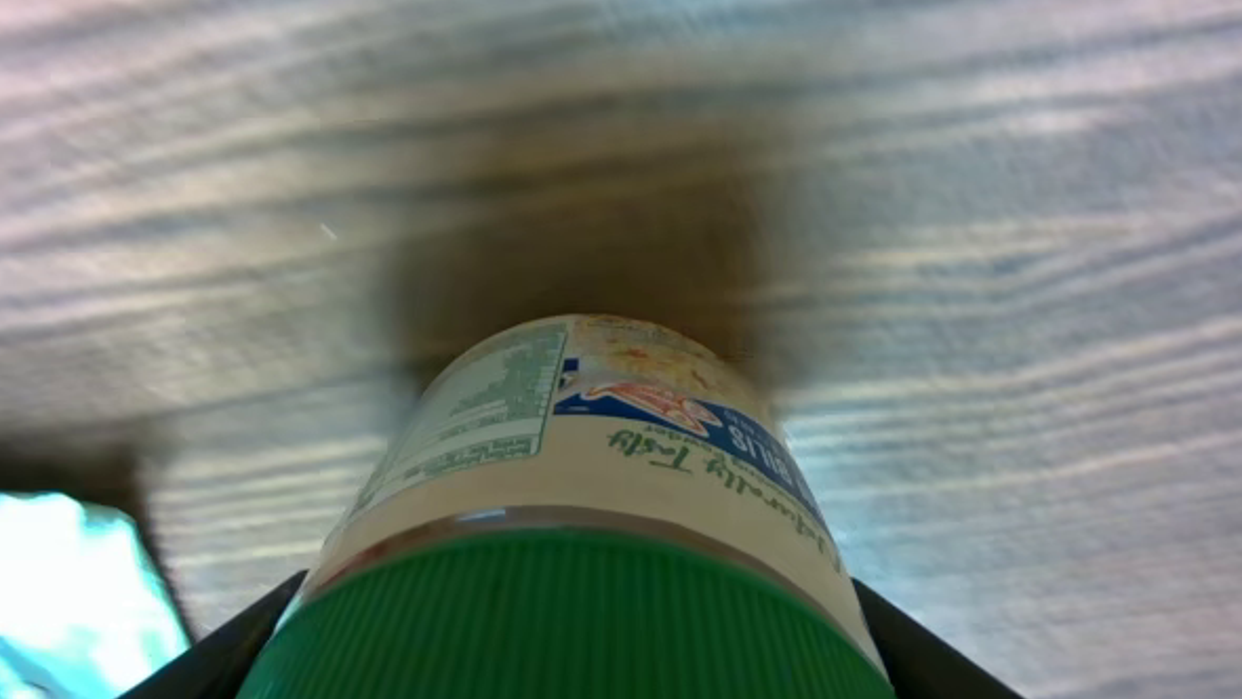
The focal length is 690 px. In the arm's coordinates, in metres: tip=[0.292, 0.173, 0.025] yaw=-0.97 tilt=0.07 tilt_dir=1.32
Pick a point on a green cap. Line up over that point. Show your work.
Green cap: at (539, 634)
Where the gripper would land: (592, 480)
Error right in the picture ~ -0.001 m
Error up in the picture ~ 0.026 m (as if seen from straight overhead; perspective puts the point's pixel below the landing spot)
Picture right, in the arm's axes = (cos(yaw), sin(yaw)) = (cos(-0.97), sin(-0.97)) = (0.565, -0.825)
Picture up, in the arm's axes = (-sin(yaw), cos(yaw)) = (0.825, 0.565)
Move = error right * picture right + error up * picture up = -0.001 * (0.565, -0.825) + 0.026 * (0.825, 0.565) = (0.021, 0.016) m
New position = tip + move = (0.292, 0.173) + (0.021, 0.016) = (0.313, 0.189) m
Distance to move = sqrt(0.021**2 + 0.016**2) = 0.026 m
Lined up before the move (within 0.02 m)? 0.026 >= 0.02, so no
